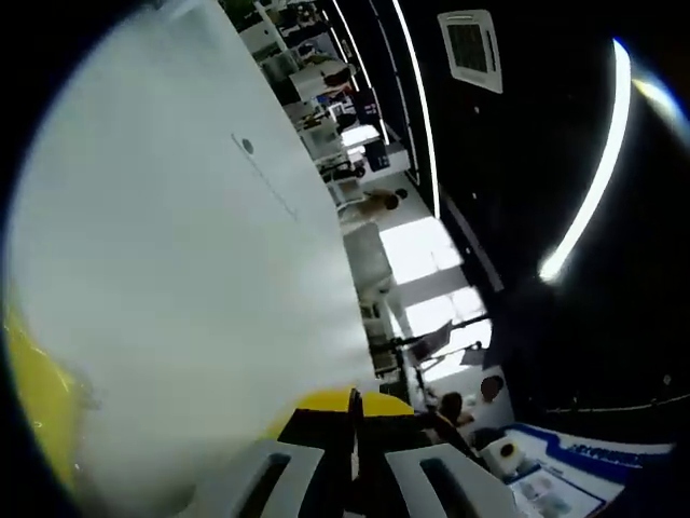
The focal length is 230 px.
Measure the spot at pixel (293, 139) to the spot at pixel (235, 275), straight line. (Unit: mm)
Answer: 729
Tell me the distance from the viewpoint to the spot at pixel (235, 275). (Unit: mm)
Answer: 246
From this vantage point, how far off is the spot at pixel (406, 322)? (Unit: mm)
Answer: 4591
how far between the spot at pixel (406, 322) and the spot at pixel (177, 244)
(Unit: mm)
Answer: 4669
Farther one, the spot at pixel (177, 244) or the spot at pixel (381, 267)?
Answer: spot at pixel (381, 267)
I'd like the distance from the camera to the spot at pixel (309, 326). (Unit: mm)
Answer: 407
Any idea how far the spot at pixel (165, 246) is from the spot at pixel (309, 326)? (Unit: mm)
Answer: 294
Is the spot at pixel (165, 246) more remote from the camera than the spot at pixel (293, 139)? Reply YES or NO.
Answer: NO
